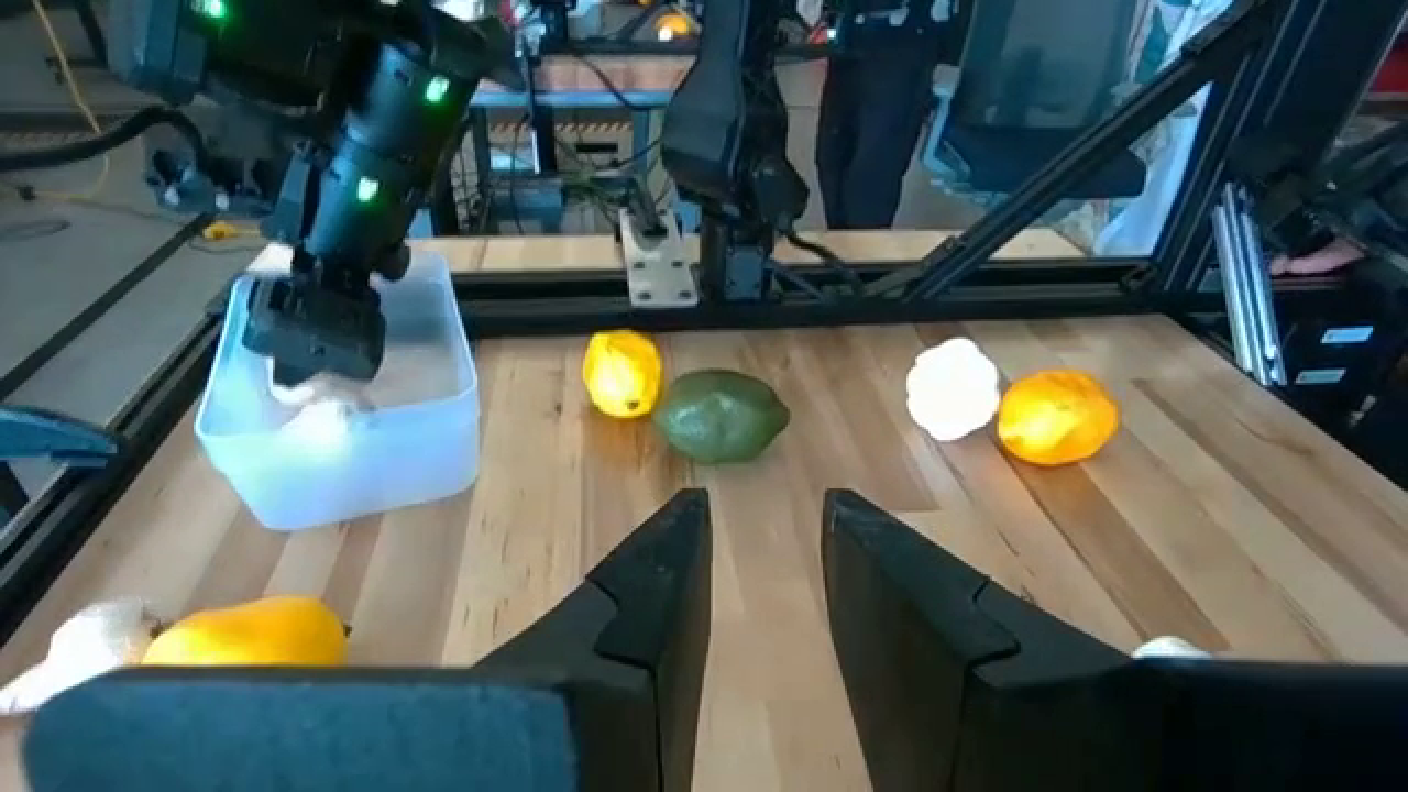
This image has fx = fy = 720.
- Which is horizontally closer to the right edge of the image, the garlic bulb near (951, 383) or the green fruit near (720, 414)?
= the garlic bulb
- Someone behind the camera is looking at the green fruit near (720, 414). Which way should they turn their head to see the garlic bulb, left or right?
= right
